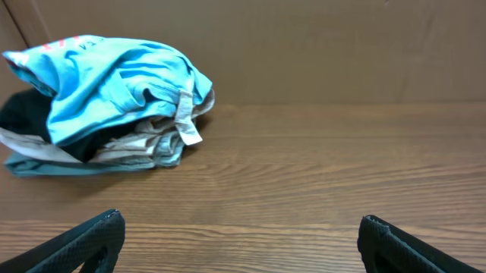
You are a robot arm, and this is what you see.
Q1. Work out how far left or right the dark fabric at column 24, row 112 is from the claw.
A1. left 29.9cm

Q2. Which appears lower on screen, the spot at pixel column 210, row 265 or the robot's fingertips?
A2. the spot at pixel column 210, row 265

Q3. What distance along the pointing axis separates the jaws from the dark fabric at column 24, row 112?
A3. ~24.2cm

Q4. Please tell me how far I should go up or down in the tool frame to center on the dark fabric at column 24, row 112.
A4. down 4.4cm

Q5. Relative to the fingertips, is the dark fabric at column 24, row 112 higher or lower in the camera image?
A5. higher

